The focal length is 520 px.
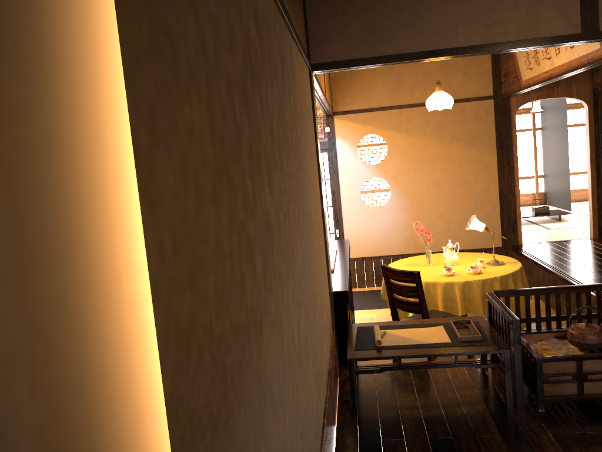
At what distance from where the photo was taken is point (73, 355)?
19.9 inches

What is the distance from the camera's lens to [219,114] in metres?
0.91

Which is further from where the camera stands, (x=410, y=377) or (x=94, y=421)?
(x=410, y=377)

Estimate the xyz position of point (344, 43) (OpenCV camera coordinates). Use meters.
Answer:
(0.27, -1.06, 3.30)

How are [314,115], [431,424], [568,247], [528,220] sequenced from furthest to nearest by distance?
[528,220] > [568,247] > [314,115] > [431,424]

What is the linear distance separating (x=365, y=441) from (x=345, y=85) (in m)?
5.33

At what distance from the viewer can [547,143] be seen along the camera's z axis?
10682mm

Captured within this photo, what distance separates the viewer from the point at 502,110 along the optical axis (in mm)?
6955

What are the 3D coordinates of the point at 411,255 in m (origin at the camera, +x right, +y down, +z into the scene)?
(1.54, 0.63, 7.29)

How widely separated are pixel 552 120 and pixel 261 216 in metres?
10.6

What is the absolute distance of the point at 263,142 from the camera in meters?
1.34

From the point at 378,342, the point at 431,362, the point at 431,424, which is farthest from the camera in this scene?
the point at 431,362

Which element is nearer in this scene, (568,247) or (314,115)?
(314,115)

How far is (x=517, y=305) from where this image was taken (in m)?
3.33

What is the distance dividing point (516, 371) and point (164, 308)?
106 inches

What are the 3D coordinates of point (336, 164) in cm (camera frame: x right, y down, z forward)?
(49, -64, 725)

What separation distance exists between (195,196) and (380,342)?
2526 millimetres

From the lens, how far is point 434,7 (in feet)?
10.6

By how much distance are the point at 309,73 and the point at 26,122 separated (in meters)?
2.93

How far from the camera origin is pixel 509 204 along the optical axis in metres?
7.08

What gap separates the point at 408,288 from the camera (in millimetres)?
4100

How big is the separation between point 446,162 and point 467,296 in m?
2.92

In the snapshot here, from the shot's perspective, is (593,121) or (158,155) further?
(593,121)
